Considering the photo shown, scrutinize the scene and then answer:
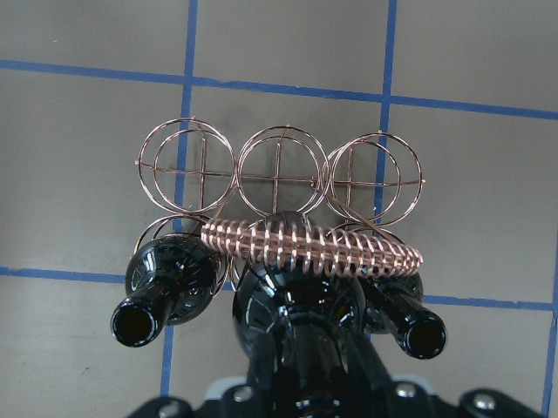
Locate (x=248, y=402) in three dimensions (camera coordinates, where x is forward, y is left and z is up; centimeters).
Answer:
(10.8, 1.0, -5.3)

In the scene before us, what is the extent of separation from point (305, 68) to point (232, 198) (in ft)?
0.58

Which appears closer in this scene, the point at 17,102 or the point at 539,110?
the point at 17,102

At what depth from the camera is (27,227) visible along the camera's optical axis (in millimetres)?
465

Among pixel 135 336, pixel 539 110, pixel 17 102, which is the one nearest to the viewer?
pixel 135 336

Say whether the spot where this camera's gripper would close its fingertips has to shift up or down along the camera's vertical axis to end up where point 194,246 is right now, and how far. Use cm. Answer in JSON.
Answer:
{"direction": "up", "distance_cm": 2.9}

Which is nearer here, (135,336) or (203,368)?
(135,336)

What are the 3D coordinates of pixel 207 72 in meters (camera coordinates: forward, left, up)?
(0.470, 0.090, 0.156)

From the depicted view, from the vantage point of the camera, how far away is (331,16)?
475 millimetres

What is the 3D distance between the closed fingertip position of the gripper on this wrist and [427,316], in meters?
0.10

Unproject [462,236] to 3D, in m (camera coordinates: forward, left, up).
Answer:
(0.493, -0.218, -0.037)

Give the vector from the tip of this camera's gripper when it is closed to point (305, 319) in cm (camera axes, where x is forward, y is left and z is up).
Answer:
(0.6, 0.2, 1.4)

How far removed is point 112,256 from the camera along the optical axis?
0.47m

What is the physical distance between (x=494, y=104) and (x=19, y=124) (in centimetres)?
56.2

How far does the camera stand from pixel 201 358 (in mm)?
481

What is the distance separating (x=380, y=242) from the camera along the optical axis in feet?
0.54

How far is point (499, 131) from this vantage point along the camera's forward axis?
49.1cm

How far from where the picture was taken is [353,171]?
48.1 cm

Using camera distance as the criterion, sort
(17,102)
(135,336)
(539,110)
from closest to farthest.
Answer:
(135,336)
(17,102)
(539,110)

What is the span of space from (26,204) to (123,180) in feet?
0.37

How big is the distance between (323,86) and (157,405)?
1.403 feet

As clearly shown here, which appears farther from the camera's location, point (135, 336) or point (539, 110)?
point (539, 110)

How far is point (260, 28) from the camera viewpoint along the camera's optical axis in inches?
18.55

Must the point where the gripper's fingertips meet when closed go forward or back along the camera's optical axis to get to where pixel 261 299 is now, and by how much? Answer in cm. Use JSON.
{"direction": "forward", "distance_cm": 2.9}

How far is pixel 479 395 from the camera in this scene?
0.11 meters

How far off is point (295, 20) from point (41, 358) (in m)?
0.50

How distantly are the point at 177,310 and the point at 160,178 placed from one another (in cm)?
21.3
